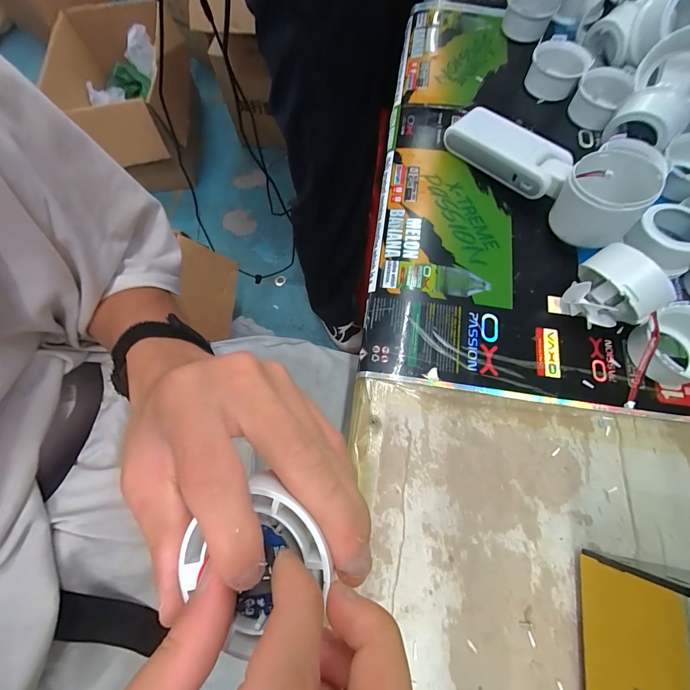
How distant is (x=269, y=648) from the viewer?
80 millimetres

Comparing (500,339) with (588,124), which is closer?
(500,339)

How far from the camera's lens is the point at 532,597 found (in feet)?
0.635

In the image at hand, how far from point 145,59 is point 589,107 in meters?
1.537

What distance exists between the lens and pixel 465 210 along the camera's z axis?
28.6cm

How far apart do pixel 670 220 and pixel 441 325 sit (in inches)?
7.58

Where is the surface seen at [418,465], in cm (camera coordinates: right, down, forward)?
(4.9, 8.1, 22.1)

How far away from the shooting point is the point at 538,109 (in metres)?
0.347

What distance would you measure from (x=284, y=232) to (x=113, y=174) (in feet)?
3.257

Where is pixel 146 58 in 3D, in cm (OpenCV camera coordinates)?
(-71.8, -103.6, 118.7)

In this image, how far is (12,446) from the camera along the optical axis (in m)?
0.232

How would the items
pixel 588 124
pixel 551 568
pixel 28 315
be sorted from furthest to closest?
pixel 588 124, pixel 28 315, pixel 551 568

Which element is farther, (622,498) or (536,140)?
(536,140)

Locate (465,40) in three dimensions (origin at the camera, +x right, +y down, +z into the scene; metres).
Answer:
(0.133, -0.335, 0.361)

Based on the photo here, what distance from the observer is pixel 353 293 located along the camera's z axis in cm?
90.4

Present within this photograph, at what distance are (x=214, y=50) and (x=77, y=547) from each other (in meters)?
1.346

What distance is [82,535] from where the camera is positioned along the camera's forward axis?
0.251 m

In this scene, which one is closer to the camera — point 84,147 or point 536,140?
point 84,147

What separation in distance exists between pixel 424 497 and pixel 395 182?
26.3cm

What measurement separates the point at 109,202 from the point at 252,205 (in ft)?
3.588

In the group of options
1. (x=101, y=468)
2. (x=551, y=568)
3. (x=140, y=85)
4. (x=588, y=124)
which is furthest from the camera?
(x=140, y=85)

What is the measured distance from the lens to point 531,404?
9.12 inches

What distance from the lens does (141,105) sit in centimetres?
102.0
